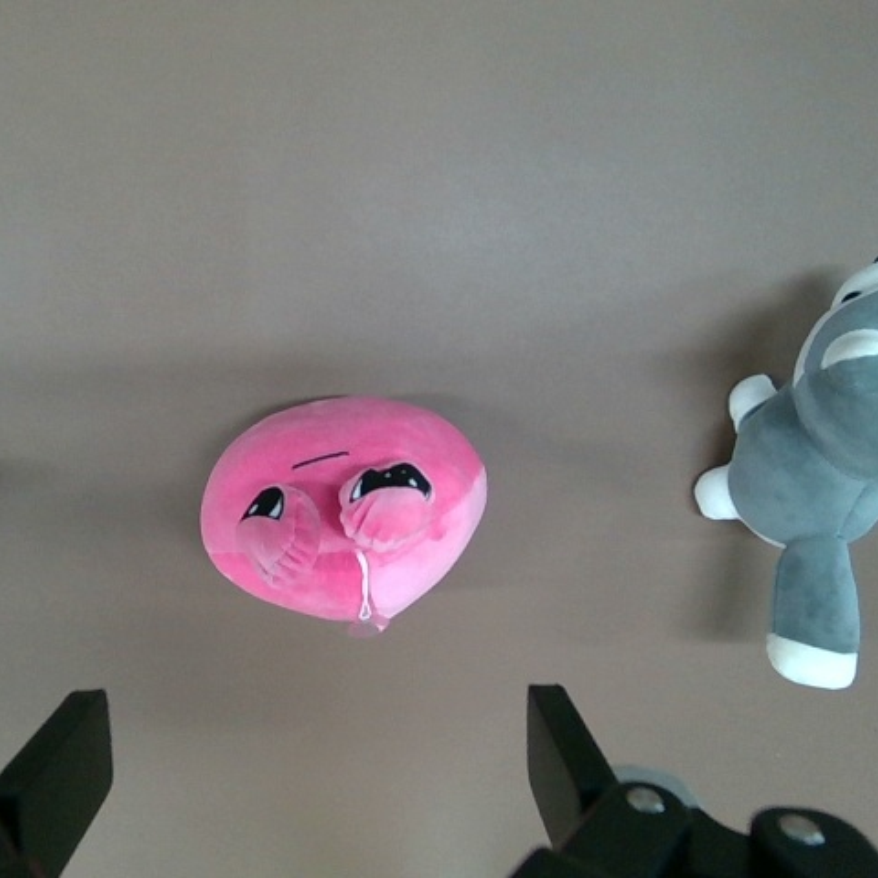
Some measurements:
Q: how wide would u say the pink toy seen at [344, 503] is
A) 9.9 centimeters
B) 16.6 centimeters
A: B
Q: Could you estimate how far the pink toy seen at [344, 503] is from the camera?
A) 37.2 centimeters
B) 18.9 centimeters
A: A
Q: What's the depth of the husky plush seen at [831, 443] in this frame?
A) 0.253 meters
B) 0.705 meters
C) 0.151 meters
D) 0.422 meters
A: D
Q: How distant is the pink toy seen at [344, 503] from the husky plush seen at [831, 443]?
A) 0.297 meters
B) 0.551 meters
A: A
